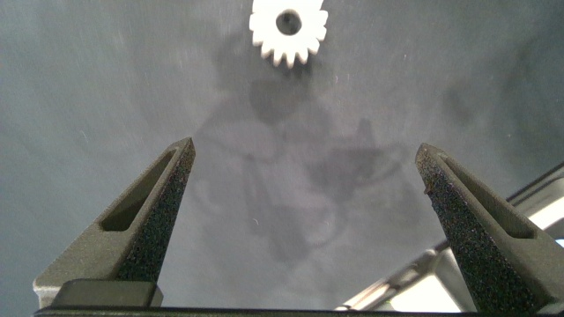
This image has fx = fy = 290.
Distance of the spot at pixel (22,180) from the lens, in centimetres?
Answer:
19.3 cm.
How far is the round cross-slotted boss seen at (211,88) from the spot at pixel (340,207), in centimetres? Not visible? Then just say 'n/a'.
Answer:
n/a
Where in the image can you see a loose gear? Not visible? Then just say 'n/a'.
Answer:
(287,32)
